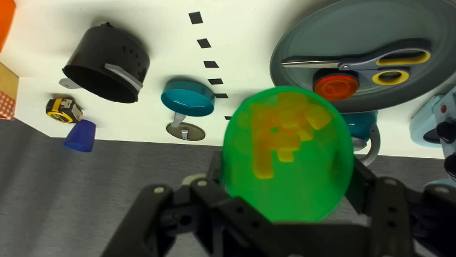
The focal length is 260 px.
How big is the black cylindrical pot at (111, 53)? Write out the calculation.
Real size ~ 12.1 cm
Edge pixels: (96, 95), (118, 28)
Size in pixels = sqrt((118 - 96)**2 + (95 - 28)**2) = 71 px
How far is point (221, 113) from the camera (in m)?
0.61
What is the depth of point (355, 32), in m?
0.35
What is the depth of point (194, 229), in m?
0.12
